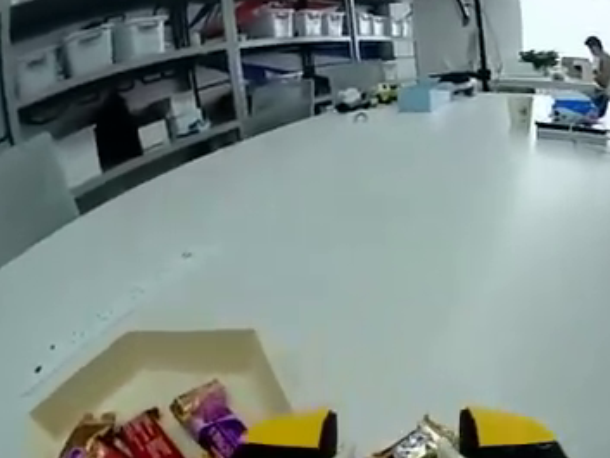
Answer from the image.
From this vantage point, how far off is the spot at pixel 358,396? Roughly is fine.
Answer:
approx. 20 cm
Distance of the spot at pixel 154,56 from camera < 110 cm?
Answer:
no
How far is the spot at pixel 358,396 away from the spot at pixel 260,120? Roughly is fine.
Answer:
approx. 224 cm
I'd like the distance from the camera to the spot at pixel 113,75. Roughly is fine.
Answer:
approx. 171 cm
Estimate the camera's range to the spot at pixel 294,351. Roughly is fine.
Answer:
approx. 25 cm
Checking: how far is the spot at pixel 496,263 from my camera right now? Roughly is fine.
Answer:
approx. 28 cm
